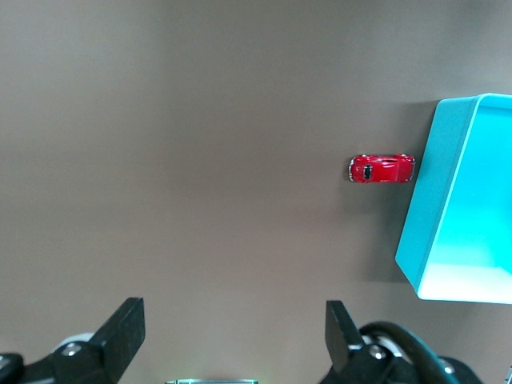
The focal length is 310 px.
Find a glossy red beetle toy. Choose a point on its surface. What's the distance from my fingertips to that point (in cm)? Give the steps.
Where the fingertips would meet: pixel (237, 306), depth ≈ 16.4 cm
Glossy red beetle toy: pixel (366, 168), depth ≈ 50.6 cm
Ahead = object depth − fingertip depth = 50.6 − 16.4 = 34.2 cm
Right of the fingertips ≈ 18.9 cm
Down from the fingertips ≈ -10.0 cm
Total distance = √(ahead² + right² + down²) = √(34.2² + 18.9² + (-10.0)²) = 40.3 cm
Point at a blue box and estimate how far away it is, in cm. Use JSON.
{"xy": [454, 254], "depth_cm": 59.3}
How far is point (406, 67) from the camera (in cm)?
47.9
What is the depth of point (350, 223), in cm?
55.6
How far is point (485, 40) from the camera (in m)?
0.47
